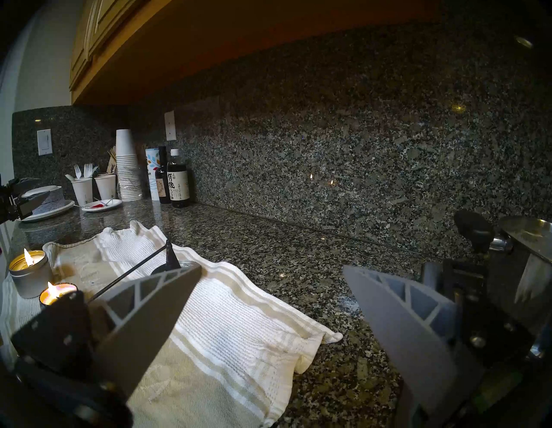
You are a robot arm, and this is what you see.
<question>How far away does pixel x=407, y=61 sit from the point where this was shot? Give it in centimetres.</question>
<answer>33.0 centimetres</answer>
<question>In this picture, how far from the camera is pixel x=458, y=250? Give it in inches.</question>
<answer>14.2 inches</answer>
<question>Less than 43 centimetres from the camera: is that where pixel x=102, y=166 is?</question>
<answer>nope</answer>
